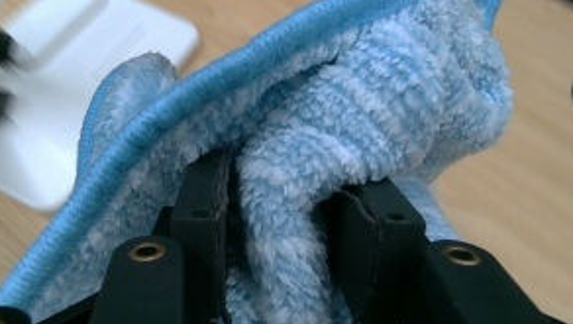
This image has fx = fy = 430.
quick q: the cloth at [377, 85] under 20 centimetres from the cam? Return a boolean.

True

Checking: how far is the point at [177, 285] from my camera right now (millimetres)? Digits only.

62

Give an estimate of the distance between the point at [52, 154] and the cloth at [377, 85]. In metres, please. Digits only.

0.220

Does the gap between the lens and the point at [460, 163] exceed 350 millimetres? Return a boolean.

False

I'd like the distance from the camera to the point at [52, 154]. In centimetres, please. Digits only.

24.2

